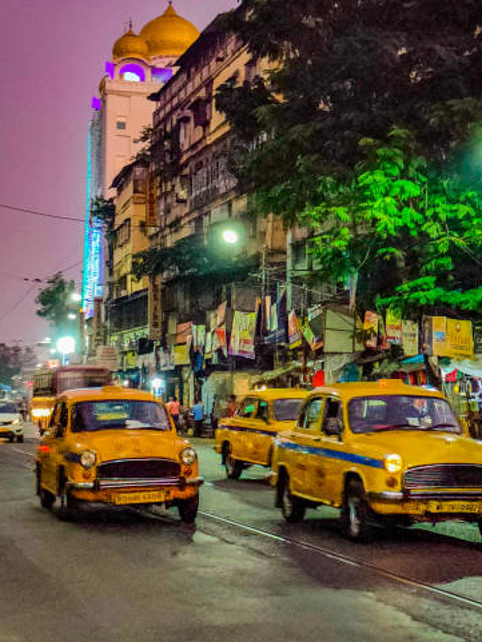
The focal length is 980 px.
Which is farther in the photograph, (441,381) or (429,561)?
(441,381)

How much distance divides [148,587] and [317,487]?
4.29 m

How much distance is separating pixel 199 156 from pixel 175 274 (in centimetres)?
720

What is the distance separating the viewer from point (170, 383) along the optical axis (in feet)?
210

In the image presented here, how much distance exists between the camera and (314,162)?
27875 mm

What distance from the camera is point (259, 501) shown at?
1694cm

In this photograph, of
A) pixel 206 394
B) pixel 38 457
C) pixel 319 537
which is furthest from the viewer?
pixel 206 394

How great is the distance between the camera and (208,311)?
170 ft

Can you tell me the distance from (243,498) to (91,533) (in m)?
5.06

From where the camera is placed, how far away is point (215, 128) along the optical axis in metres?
55.3

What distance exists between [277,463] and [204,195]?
43.3m

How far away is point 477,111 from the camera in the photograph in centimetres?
2701

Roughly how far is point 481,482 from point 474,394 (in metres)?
19.9

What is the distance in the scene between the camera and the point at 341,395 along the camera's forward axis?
12.7 meters

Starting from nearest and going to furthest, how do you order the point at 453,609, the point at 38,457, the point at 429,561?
the point at 453,609 < the point at 429,561 < the point at 38,457

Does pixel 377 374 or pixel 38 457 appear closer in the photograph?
pixel 38 457

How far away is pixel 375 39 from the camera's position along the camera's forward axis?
26.9 metres

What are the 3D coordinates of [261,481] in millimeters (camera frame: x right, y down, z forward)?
(438, 3500, 21382)

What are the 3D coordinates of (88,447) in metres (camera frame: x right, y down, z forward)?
(-2.07, 1.72, 13.35)

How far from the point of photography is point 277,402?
1966 cm

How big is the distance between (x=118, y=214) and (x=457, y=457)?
6876 cm

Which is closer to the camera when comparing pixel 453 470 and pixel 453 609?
pixel 453 609

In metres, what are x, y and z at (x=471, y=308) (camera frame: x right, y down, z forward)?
(6.89, -0.36, 28.99)
